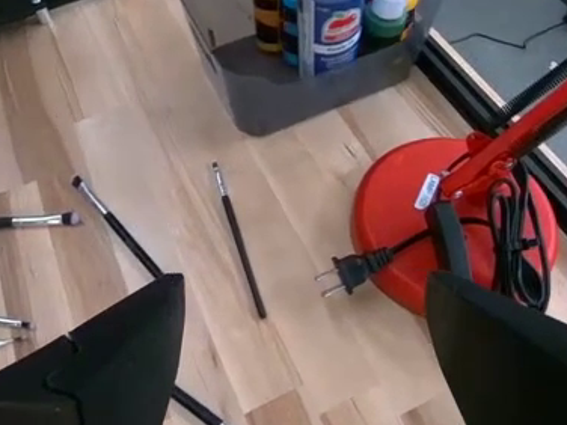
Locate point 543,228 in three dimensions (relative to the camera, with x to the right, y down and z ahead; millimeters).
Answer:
(179, 11, 343)

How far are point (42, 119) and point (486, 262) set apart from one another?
0.396 meters

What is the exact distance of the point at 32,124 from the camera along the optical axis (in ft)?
1.452

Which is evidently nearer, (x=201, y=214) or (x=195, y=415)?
(x=195, y=415)

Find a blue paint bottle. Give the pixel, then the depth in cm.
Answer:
(329, 6), 35.7 cm

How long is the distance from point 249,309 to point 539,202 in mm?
224

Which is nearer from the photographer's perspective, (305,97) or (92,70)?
(305,97)

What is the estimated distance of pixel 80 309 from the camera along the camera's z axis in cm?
35.5

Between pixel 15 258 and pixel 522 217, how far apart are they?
0.369 metres

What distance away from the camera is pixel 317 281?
36.4cm

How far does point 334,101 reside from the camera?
0.435 m

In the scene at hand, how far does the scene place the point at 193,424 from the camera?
1.037ft

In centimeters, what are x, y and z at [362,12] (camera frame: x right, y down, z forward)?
(6.3, -16.0, 39.0)

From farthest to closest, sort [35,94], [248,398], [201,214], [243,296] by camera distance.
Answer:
[35,94]
[201,214]
[243,296]
[248,398]

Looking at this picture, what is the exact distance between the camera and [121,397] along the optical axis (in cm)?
7.0

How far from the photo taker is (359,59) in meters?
0.410

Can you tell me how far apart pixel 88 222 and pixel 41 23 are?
0.868 feet

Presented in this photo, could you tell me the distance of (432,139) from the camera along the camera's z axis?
0.394 metres
